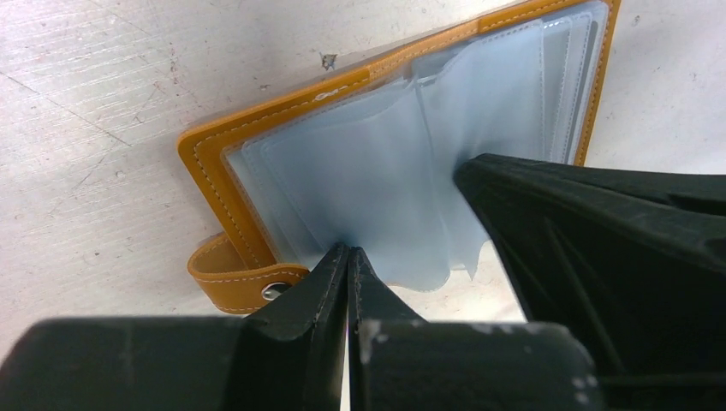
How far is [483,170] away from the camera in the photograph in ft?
0.430

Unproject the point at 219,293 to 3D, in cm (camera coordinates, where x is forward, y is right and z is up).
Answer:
(12.3, -4.7, -2.8)

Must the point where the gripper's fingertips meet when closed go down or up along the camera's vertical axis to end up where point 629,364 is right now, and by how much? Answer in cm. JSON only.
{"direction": "down", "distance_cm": 2.5}

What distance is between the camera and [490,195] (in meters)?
0.131

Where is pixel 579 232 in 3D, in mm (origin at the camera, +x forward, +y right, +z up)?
(106, 63, -6)

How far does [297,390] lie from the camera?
0.181 ft

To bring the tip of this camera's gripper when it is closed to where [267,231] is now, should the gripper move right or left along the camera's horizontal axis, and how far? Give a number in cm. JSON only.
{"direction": "left", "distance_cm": 2.8}

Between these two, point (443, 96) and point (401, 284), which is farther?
point (401, 284)

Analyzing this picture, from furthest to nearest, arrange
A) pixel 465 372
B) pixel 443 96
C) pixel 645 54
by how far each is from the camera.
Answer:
pixel 645 54, pixel 443 96, pixel 465 372

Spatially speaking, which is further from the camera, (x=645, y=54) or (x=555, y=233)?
(x=645, y=54)

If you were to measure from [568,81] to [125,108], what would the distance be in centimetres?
15.7

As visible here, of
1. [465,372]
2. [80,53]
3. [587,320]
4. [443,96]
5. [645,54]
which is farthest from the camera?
[645,54]

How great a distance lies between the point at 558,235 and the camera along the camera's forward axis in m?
0.113

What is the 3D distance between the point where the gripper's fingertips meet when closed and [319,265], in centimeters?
3.3

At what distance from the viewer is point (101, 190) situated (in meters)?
0.105

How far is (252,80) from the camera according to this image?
10.5cm

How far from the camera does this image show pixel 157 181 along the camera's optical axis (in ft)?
0.361

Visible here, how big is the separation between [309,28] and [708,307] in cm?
12.0

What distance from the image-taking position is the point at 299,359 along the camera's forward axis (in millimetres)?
49

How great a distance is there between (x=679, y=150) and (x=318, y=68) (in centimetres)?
23.4

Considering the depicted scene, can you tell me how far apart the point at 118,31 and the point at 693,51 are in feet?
0.776

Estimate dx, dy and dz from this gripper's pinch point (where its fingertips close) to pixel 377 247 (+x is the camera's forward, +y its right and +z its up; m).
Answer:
(0.009, 0.012, 0.001)

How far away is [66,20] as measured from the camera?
0.269ft

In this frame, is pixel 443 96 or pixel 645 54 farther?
pixel 645 54

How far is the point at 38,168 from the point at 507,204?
5.44 inches

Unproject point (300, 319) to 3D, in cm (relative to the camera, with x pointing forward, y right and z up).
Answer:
(7.6, -1.2, -2.2)

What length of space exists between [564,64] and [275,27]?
111 mm
